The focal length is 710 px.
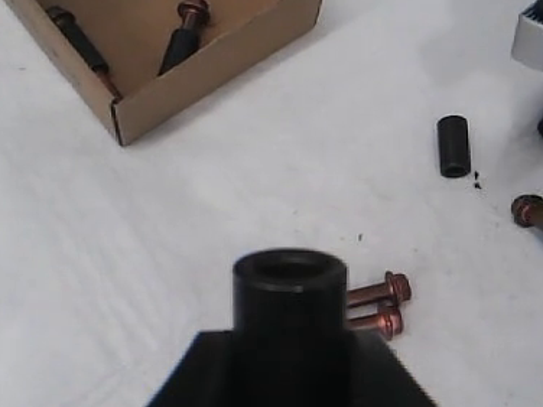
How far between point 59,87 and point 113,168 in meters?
0.06

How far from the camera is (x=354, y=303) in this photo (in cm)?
36.8

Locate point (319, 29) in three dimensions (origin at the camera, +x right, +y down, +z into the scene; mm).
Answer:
(30, -108, 440)

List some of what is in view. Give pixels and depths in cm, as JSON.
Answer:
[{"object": "black sleeve", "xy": [290, 360], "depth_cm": 10.3}]

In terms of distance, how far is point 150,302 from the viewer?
0.36 metres

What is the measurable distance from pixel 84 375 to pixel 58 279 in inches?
2.02

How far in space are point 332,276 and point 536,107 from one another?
0.36 m

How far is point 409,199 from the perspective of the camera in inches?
15.72

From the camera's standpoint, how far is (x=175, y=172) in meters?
0.39

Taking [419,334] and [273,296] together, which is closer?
[273,296]

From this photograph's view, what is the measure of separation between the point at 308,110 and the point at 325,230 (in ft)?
0.25

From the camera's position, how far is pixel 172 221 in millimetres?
383

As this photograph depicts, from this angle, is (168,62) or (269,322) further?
(168,62)

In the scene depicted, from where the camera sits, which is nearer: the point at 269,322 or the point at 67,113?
the point at 269,322

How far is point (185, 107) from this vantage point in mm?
409

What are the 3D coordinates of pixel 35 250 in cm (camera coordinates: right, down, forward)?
(-12.2, 2.4, 37.1)

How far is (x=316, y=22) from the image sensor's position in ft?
1.45

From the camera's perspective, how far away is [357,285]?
14.87 inches
